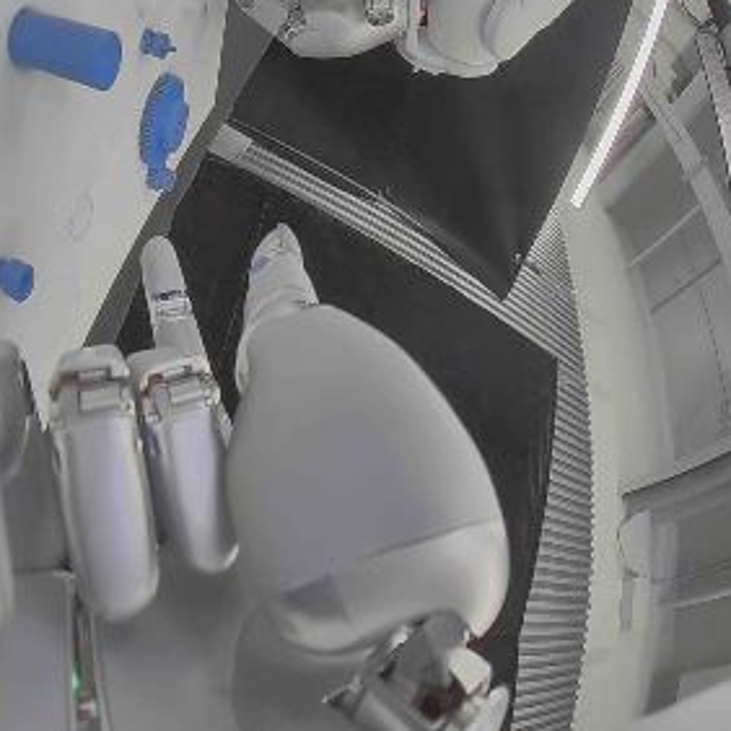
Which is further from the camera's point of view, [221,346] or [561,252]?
[561,252]

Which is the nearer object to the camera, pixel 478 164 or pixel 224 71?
pixel 224 71

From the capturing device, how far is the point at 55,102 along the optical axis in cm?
8.7

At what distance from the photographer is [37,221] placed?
0.340ft

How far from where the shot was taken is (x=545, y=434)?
4.663ft

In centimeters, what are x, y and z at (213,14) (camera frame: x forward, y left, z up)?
(23.5, 12.6, 26.4)

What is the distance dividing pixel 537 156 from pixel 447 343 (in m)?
0.62

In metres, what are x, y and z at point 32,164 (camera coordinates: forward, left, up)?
(0.087, 0.132, 0.064)

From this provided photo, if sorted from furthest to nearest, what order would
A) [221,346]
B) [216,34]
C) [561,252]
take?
[561,252] > [221,346] > [216,34]

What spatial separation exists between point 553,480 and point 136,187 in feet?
5.31

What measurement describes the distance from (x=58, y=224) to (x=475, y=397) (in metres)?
1.29

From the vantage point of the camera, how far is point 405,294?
1235mm

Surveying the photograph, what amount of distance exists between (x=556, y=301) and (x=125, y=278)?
6.432 ft

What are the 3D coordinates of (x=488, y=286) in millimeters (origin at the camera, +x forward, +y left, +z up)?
(1496, -543, 258)

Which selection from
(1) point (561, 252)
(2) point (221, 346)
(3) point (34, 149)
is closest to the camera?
(3) point (34, 149)

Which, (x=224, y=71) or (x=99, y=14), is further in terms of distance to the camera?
(x=224, y=71)

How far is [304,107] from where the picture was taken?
98.8cm

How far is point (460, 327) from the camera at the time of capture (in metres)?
1.33

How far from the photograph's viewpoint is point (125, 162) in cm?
18.7

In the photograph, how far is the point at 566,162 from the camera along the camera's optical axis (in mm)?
1092

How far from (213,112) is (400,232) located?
1014 millimetres

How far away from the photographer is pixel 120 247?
0.23 meters
